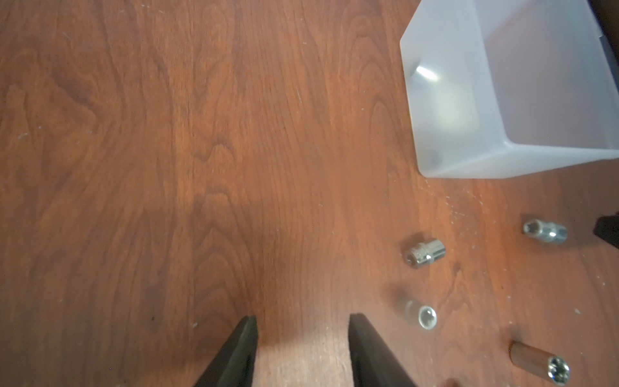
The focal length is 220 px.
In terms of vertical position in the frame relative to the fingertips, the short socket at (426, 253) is further up.
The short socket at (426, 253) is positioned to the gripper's right.
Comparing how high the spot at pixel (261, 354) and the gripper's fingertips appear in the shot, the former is lower.
